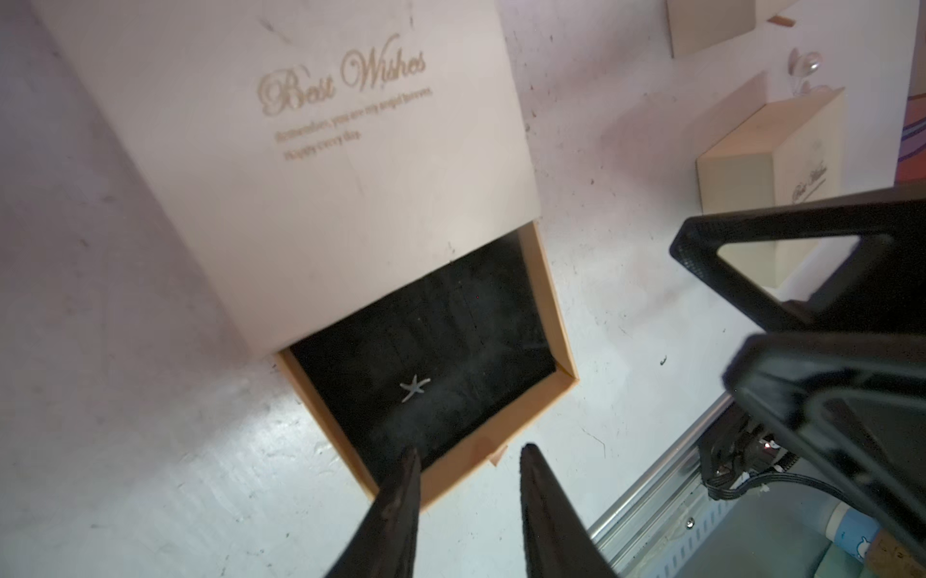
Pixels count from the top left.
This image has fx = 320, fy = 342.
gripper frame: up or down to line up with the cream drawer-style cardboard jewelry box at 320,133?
up

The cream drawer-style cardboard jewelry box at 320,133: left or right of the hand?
left

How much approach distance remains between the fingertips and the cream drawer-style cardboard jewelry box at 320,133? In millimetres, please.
20

